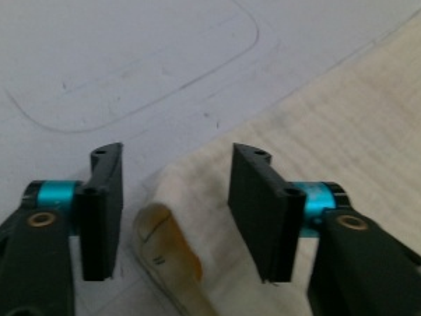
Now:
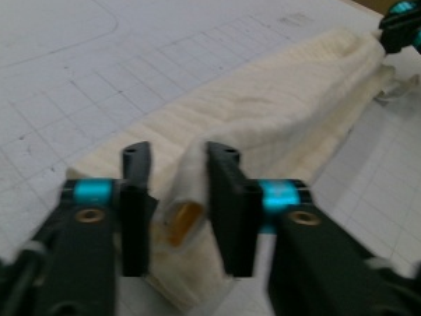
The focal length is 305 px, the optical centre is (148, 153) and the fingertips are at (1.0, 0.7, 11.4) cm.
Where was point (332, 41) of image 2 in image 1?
out of view
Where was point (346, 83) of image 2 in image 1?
out of view
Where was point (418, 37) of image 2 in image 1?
out of view
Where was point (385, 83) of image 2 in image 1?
out of view
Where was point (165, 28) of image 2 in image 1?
[323, 36]
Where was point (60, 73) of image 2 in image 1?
[201, 126]
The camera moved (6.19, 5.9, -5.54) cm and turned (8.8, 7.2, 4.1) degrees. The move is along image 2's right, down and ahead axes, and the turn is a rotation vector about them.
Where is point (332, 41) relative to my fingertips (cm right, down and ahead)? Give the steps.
Match in image 1: out of view, so can't triangulate
Depth: about 25.3 cm
Right of the camera: about 15.4 cm
Down from the camera: about -9.5 cm
From the fingertips = (right, down, depth) - fingertips = (15.4, -9.5, 25.3) - (1.0, 0.7, 11.4) = (14.4, -10.2, 13.9) cm
Between the fingers? no
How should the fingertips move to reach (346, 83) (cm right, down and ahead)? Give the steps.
Match in image 1: out of view, so can't triangulate
Depth: about 20.7 cm
Right of the camera: about 13.6 cm
Down from the camera: about -4.9 cm
From the fingertips = (right, down, depth) - fingertips = (13.6, -4.9, 20.7) - (1.0, 0.7, 11.4) = (12.6, -5.6, 9.3) cm
Between the fingers? no
